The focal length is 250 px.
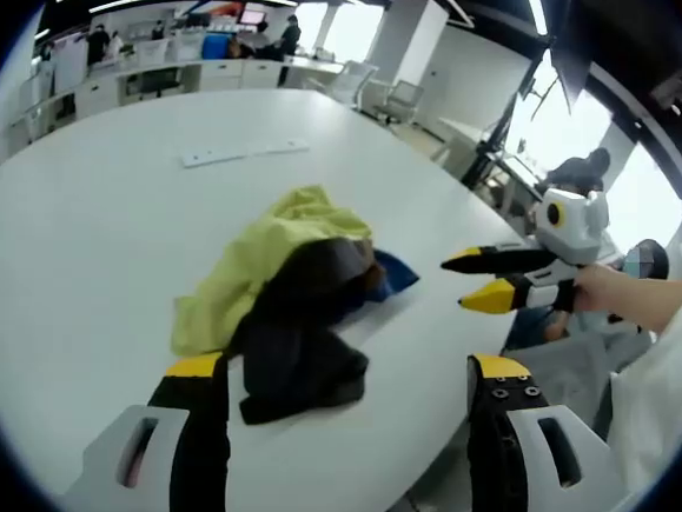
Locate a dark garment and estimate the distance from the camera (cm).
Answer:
[299,336], 21.5 cm

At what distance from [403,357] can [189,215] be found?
0.34 m

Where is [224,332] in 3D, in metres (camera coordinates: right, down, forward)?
(-0.102, 0.067, 0.195)

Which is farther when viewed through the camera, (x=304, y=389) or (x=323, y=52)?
(x=323, y=52)

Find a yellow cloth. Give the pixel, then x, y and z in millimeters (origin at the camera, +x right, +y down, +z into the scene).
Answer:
(267,259), at (-73, 4, 242)

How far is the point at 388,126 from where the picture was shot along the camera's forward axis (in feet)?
11.53

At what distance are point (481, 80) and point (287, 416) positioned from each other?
5.45 meters

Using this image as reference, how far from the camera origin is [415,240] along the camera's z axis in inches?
16.86

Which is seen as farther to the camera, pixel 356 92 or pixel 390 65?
pixel 390 65

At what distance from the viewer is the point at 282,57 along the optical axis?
190.3 centimetres

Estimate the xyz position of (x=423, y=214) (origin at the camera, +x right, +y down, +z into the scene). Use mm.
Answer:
(173, -87, 502)

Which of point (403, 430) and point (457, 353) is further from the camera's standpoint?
point (457, 353)

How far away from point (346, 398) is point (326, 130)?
0.69 m

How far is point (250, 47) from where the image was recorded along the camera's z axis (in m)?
1.63

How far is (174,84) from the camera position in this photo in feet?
6.22

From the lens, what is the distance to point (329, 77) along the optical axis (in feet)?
7.92

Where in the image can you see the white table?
(88, 212)

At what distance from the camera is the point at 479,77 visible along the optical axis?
10.899ft

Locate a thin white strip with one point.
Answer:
[245,154]

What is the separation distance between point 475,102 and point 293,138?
4.88 m

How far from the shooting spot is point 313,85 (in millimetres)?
1865
